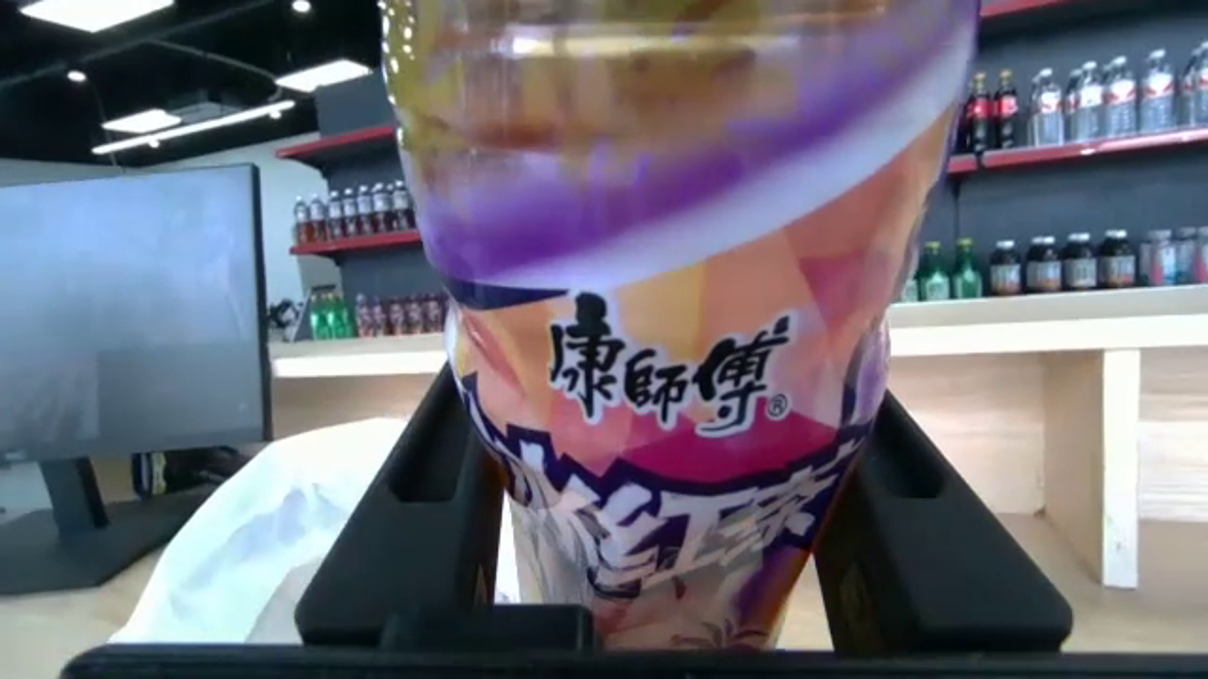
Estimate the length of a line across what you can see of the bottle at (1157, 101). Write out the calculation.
Real size ~ 19.2 cm
Edges: (1157, 49), (1157, 131)
Apparent size = 131 - 49 = 82 px
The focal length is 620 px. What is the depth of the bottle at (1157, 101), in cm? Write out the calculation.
Distance from the camera = focal length * real size / apparent size = 620 * 19.2 / 82 = 145.2 cm
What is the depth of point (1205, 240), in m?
1.405
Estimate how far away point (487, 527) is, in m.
0.086
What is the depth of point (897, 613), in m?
0.072
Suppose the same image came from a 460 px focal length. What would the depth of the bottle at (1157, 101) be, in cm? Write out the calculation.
Distance from the camera = focal length * real size / apparent size = 460 * 19.2 / 82 = 107.7 cm
